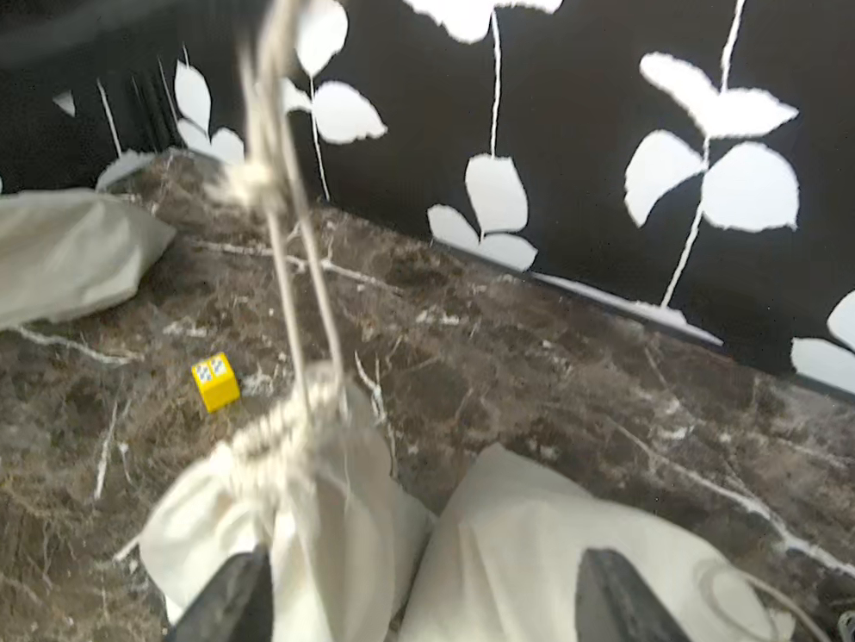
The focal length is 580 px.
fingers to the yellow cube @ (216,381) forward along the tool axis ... 33 cm.
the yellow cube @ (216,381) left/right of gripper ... Left.
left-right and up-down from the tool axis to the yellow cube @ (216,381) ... Left: 17 cm and down: 23 cm.
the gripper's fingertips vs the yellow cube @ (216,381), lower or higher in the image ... Lower.
